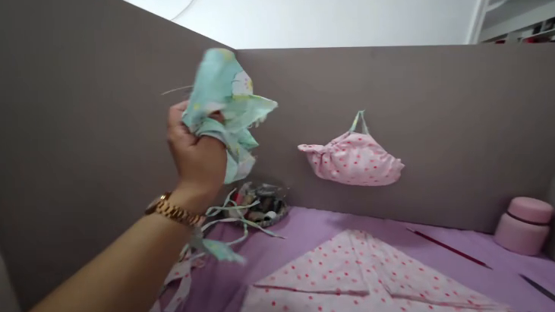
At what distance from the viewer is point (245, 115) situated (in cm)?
24.3

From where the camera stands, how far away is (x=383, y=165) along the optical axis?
550 millimetres

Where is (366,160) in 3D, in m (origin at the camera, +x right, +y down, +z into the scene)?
(0.202, 0.010, 0.548)

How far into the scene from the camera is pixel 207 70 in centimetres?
18.1

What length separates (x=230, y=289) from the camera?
1.510 feet

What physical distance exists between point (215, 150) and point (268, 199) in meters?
0.524

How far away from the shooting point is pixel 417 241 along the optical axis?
0.628m

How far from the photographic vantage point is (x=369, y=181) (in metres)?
0.569

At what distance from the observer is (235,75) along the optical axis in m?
0.237

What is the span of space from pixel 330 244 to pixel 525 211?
0.472 meters

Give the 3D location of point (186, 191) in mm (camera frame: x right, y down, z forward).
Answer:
(-86, 43, 229)

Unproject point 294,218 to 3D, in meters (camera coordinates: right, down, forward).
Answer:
(0.047, 0.228, 0.697)

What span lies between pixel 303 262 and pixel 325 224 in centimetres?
17.1

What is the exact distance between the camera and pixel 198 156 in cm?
22.9

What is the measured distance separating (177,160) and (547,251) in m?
0.869

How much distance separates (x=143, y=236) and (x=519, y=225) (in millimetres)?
801

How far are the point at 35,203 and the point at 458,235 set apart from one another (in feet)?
3.638

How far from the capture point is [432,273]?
0.527 m
